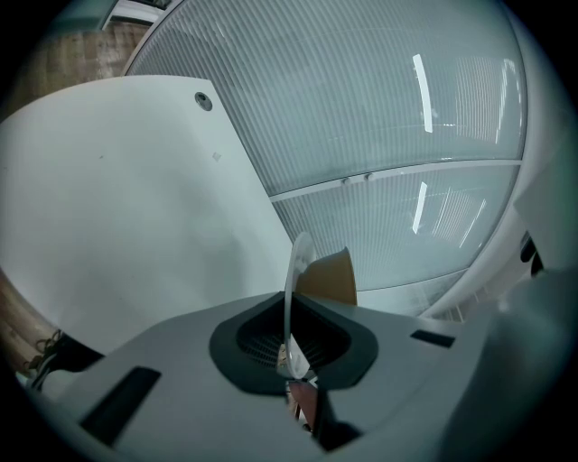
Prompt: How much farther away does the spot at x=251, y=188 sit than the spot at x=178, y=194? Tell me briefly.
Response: Approximately 0.236 metres.

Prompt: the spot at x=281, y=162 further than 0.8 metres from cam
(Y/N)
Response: N

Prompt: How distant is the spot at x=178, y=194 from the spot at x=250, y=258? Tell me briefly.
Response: Close to 0.253 metres.

